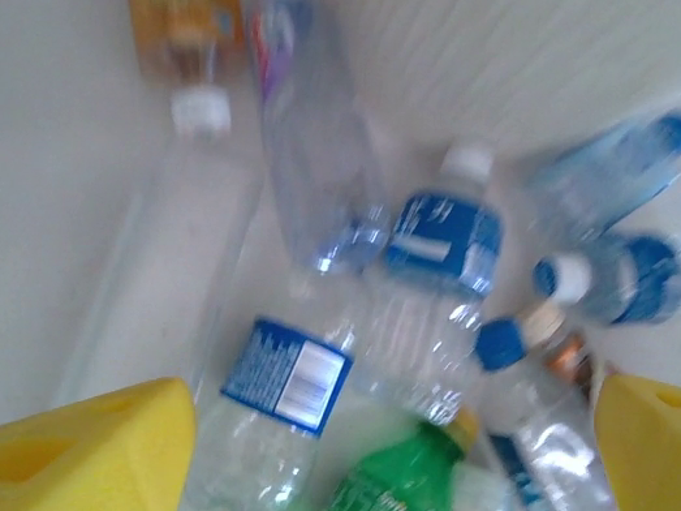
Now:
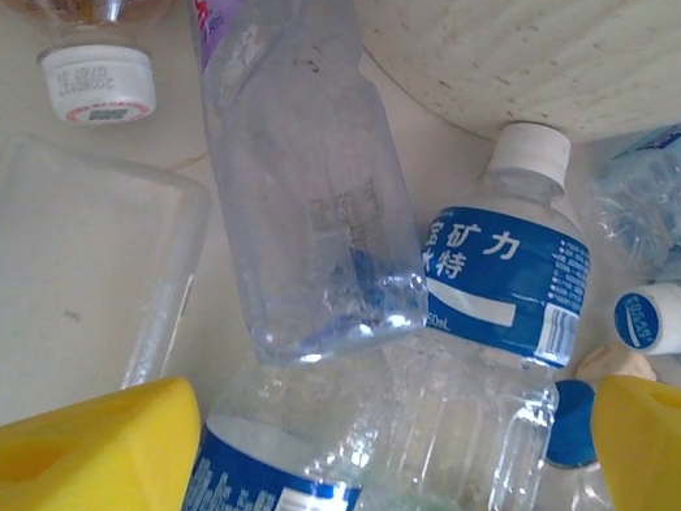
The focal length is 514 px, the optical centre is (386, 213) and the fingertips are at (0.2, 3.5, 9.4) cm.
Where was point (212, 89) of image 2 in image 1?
[268, 117]
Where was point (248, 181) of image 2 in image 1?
[288, 165]
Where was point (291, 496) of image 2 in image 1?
[310, 346]
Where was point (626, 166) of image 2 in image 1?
[539, 174]
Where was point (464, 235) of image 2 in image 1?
[420, 202]
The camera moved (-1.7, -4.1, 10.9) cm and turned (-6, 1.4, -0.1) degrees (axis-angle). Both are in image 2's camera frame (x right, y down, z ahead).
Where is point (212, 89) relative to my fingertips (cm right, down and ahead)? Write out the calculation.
Same point in image 1: (268, 117)
Lens distortion: small
Corrected for the turn = (268, 117) rotated by (6, -1.4, 0.1) degrees = (252, 59)
Disparity in x = 252 - 212 = 40 px
Pixels from centre = 252 - 386 = -134 px
Depth = (focal length × move right - pixels from centre × move ahead) / disparity = (514 × (-1.7) - (-134) × 10.9) / 40 = (-873.8 - (-1460.6)) / 40 = 586.8 / 40 = 14.7 cm
Right of the camera = (x - centre x) × depth / focal length = (212 - 386) × 14.7 / 514 = -5.0 cm
Down from the camera = (y - centre y) × depth / focal length = (89 - 213) × 14.7 / 514 = -3.5 cm
Offset = (right, down, depth) - fingertips = (-5.0, -3.5, 14.7) - (0.2, 3.5, 9.4) = (-5.2, -7.0, 5.3) cm
Between the fingers? no
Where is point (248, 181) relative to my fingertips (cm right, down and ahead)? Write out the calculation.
Same point in image 1: (288, 165)
Lens distortion: small
Corrected for the turn = (288, 165) rotated by (6, -1.4, 0.1) degrees = (273, 109)
Disparity in y = 109 - 181 = -72 px
Pixels from centre = 109 - 213 = -104 px
Depth = (focal length × move down - pixels from centre × move ahead) / disparity = (514 × (-4.1) - (-104) × 10.9) / (-72) = (-2107.4 - (-1133.6)) / (-72) = -973.8 / (-72) = 13.5 cm
Right of the camera = (x - centre x) × depth / focal length = (248 - 386) × 13.5 / 514 = -3.6 cm
Down from the camera = (y - centre y) × depth / focal length = (181 - 213) × 13.5 / 514 = -0.8 cm
Offset = (right, down, depth) - fingertips = (-3.6, -0.8, 13.5) - (0.2, 3.5, 9.4) = (-3.8, -4.3, 4.1) cm
Between the fingers? no
